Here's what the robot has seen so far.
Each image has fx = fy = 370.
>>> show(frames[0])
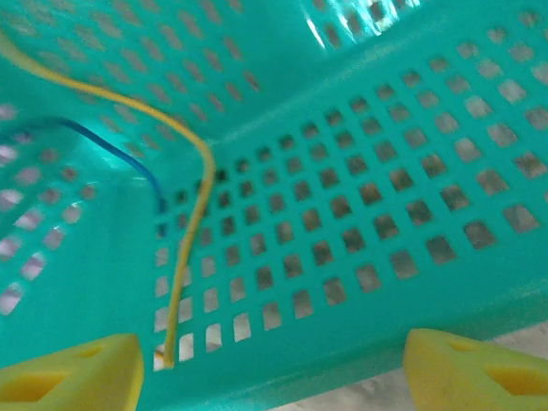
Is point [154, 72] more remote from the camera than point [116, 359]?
Yep
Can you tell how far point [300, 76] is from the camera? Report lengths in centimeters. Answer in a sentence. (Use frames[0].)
From the lens, point [300, 76] is about 15.9 cm away.
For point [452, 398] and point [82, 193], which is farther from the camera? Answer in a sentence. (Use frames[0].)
Of point [452, 398] and point [82, 193], the camera is farther from point [82, 193].
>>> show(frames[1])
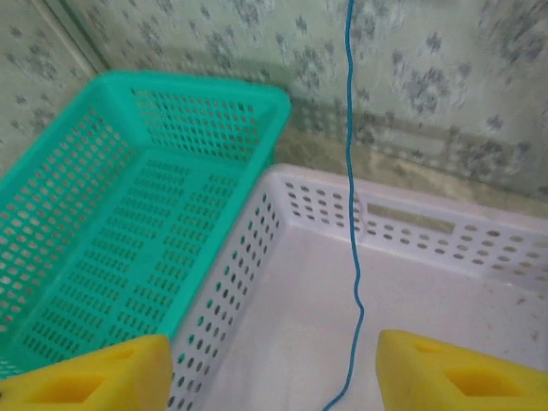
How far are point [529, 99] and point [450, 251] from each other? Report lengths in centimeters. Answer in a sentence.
The direct distance between point [529, 99] and point [450, 251] works out to 13.0 cm.
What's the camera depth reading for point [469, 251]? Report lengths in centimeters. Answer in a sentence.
The depth of point [469, 251] is 30.0 cm.
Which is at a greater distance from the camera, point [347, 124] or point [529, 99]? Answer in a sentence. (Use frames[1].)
Given point [347, 124] and point [529, 99], the farther one from the lens is point [347, 124].
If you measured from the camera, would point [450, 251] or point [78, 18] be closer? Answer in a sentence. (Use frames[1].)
Between point [450, 251] and point [78, 18], the one closer to the camera is point [450, 251].
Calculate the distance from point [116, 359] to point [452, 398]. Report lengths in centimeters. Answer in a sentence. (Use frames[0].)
Point [452, 398] lies at a distance from point [116, 359] of about 7.1 cm.
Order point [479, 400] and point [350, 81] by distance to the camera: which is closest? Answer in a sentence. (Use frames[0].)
Measured from the camera, the closer of point [479, 400] and point [350, 81] is point [479, 400].
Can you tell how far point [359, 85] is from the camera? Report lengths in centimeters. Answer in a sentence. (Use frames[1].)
Along the camera's viewing axis, point [359, 85] is 35.2 cm out.
